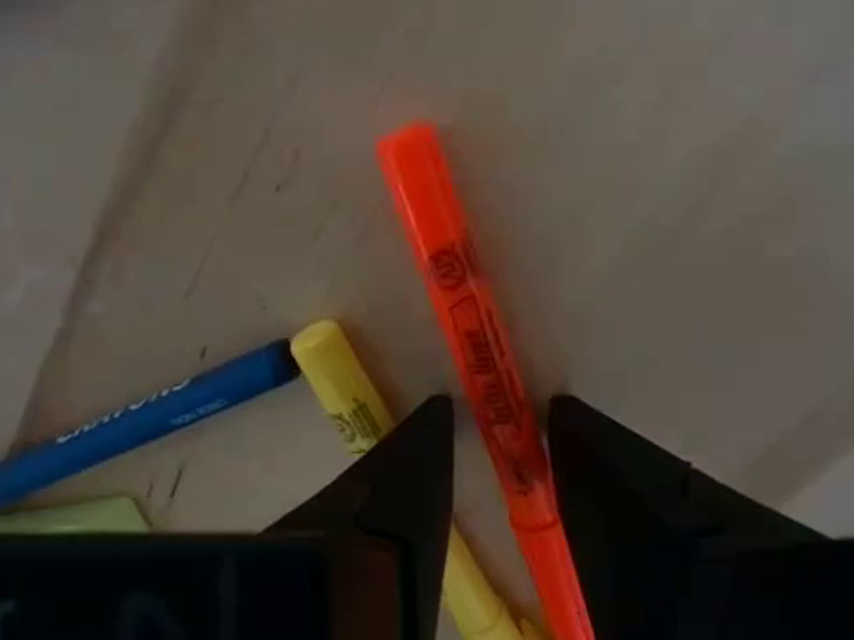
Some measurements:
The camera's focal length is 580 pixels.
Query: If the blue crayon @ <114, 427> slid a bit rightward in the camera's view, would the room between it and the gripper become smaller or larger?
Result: smaller
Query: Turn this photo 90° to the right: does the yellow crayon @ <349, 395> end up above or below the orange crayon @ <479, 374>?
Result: above
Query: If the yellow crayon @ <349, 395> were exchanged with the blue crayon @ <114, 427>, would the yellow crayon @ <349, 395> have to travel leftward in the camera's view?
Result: yes
